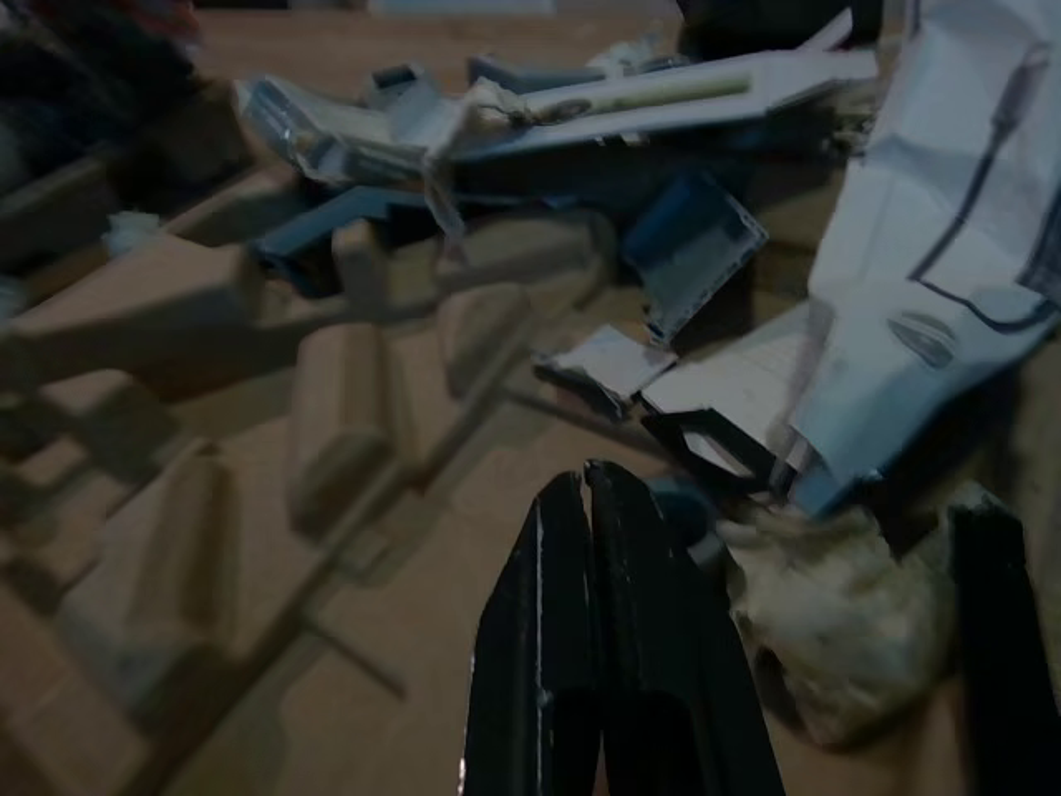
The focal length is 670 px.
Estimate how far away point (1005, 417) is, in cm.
15.7
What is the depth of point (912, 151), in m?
0.19
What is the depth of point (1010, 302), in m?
0.15
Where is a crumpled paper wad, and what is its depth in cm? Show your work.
Position in the image: (813, 614)
Edge pixels: (836, 518), (836, 747)
Apparent span = 747 - 518 = 229 px
Real span ≈ 4.5 cm
Depth = focal length × real span / apparent span = 670 × 4.5 / 229 = 13.2 cm
